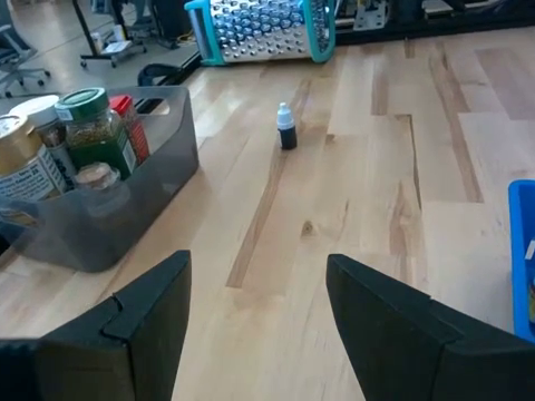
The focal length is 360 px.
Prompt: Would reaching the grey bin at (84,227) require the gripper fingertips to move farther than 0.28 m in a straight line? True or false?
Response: false

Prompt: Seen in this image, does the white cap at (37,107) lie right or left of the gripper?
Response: left

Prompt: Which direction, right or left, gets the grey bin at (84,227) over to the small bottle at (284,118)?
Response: right

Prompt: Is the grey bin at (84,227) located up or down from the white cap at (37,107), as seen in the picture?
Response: down

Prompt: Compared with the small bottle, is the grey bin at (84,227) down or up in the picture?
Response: down

